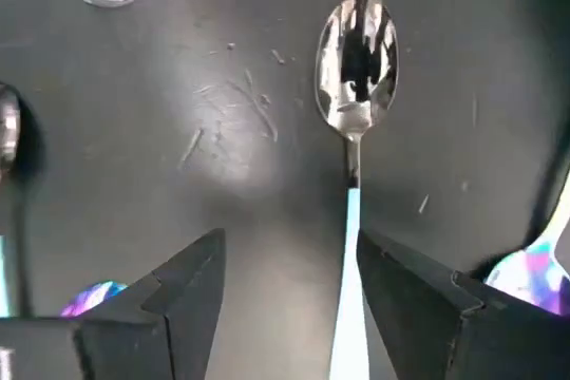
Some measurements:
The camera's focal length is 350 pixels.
For someone standing across from the camera and looking straight back at it, is the silver spoon at 357,58 to the right or left of the shiny spoon at 528,274? Format: JSON Answer: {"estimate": "right"}
Suppose this picture is shown in an ordinary, unmirrored preview. Does the shiny spoon at 528,274 appear on the left or right side of the silver spoon at 357,58? Format: JSON Answer: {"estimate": "right"}
